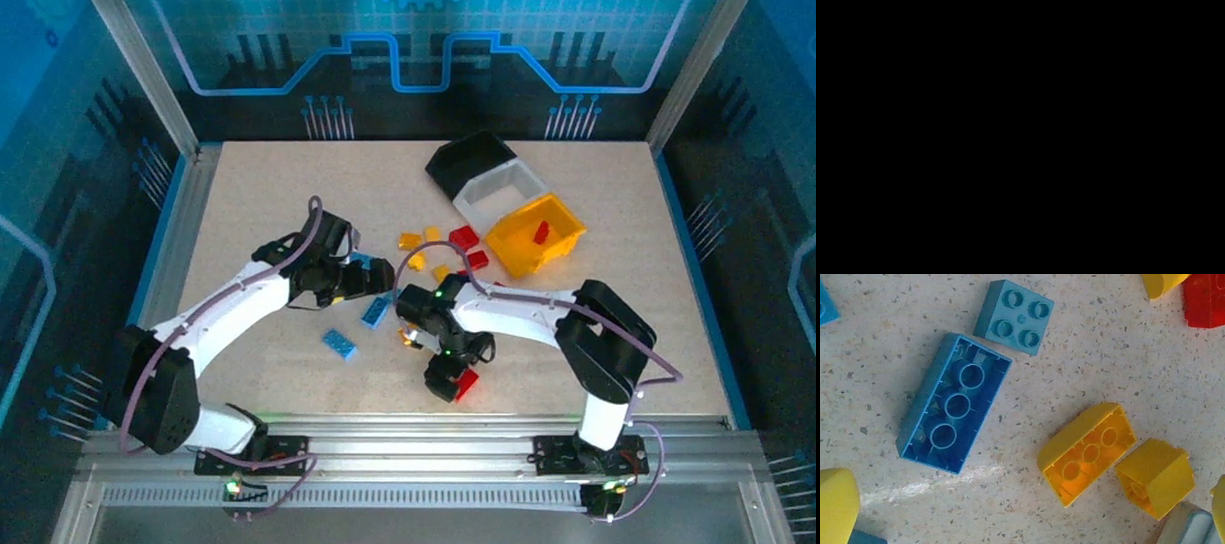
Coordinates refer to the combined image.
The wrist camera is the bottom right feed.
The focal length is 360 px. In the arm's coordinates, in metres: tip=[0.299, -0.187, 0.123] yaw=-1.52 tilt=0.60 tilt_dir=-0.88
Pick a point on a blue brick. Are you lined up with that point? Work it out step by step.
Blue brick: at (957, 401)
Spot straight below the gripper: (942, 407)
Error right in the picture ≈ 0.008 m
Error up in the picture ≈ 0.002 m
Picture right, in the arm's axes = (cos(yaw), sin(yaw)) = (cos(-1.52), sin(-1.52)) = (0.051, -0.999)
Picture up, in the arm's axes = (-sin(yaw), cos(yaw)) = (0.999, 0.051)
Move = error right * picture right + error up * picture up = 0.008 * (0.051, -0.999) + 0.002 * (0.999, 0.051) = (0.002, -0.008) m
Goal = tip + move = (0.299, -0.187) + (0.002, -0.008) = (0.301, -0.195) m
Distance to move = sqrt(0.002^2 + (-0.008)^2) = 0.008 m
Lined up (within 0.02 m)? 0.008 < 0.02, so yes
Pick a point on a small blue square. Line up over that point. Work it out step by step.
Small blue square: at (1015, 316)
Spot straight below the gripper: (942, 407)
Error right in the picture ≈ 0.039 m
Error up in the picture ≈ 0.044 m
Picture right, in the arm's axes = (cos(yaw), sin(yaw)) = (cos(-1.52), sin(-1.52)) = (0.051, -0.999)
Picture up, in the arm's axes = (-sin(yaw), cos(yaw)) = (0.999, 0.051)
Move = error right * picture right + error up * picture up = 0.039 * (0.051, -0.999) + 0.044 * (0.999, 0.051) = (0.046, -0.037) m
Goal = tip + move = (0.299, -0.187) + (0.046, -0.037) = (0.345, -0.224) m
Distance to move = sqrt(0.046^2 + (-0.037)^2) = 0.059 m
Already lined up (within 0.02 m)? 0.059 >= 0.02, so no
